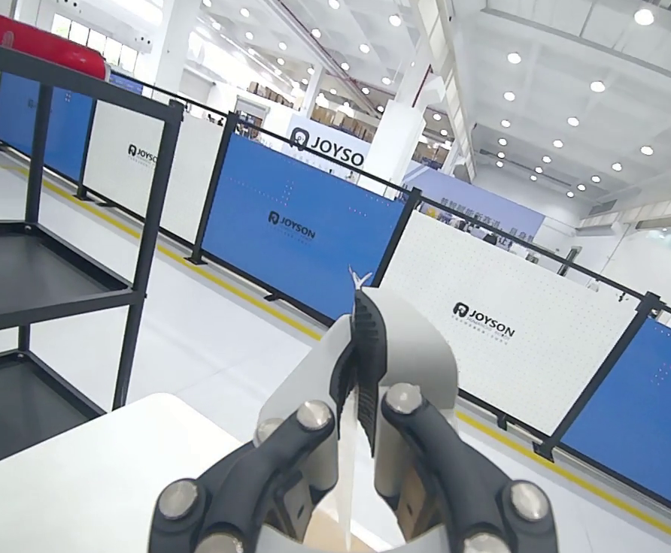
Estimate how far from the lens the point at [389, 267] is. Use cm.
236 centimetres, roughly.
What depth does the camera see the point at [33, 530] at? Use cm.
The depth is 40 centimetres.
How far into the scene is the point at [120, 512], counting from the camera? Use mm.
It's about 450 millimetres away.
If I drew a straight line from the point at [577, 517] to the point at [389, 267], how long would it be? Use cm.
They're about 170 centimetres apart.
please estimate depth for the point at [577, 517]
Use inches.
The depth is 65 inches.
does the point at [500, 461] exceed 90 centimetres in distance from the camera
yes
